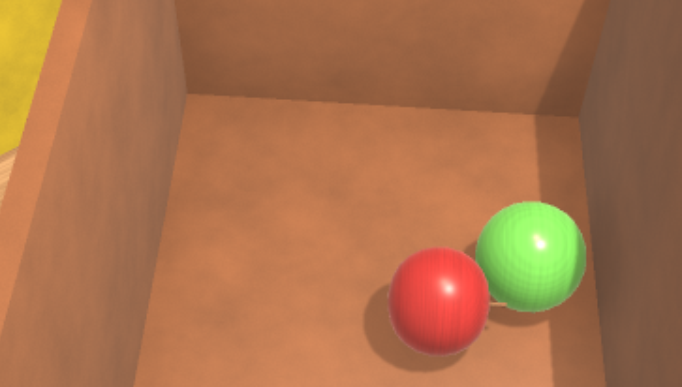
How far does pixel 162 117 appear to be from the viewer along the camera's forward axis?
691 millimetres

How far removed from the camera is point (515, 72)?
746 millimetres

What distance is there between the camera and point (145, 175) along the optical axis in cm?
64.5

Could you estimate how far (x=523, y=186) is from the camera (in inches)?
28.82

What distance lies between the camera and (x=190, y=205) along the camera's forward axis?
0.72 metres
